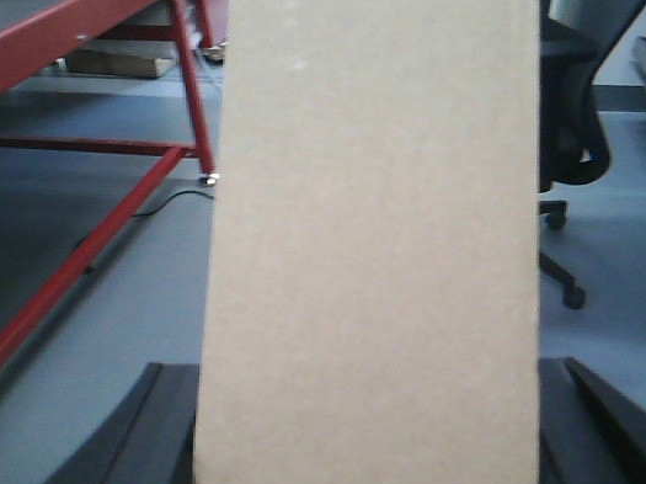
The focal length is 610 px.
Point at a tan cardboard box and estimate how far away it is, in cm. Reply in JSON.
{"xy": [372, 256], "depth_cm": 8.0}
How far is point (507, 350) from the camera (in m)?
0.078
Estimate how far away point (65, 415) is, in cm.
137.6
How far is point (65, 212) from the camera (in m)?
2.063
